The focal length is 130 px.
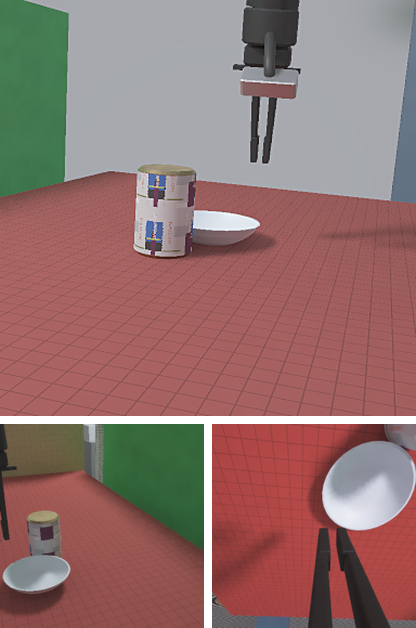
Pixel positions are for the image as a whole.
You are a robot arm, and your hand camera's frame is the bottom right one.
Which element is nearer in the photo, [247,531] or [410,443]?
[410,443]

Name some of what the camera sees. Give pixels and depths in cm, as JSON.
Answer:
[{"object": "bowl", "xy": [368, 485], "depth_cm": 20.4}]

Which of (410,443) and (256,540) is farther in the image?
(256,540)

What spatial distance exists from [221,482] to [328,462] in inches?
6.95

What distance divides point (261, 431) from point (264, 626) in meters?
1.816

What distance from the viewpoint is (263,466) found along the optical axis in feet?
0.652

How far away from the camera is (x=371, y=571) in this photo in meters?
0.346

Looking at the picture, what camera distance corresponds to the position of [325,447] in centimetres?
18.0

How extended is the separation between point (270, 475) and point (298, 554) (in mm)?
190

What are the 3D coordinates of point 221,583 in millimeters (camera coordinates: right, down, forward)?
(-281, 176, 401)

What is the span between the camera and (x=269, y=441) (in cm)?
17.9

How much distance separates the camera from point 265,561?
33.4 cm

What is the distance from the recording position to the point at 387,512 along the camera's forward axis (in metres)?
0.213

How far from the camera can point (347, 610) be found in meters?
0.501

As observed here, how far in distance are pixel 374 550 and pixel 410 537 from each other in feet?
0.267

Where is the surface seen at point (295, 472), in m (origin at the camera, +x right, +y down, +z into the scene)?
(-0.029, -0.084, 0.201)

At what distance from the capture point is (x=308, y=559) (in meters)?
0.324
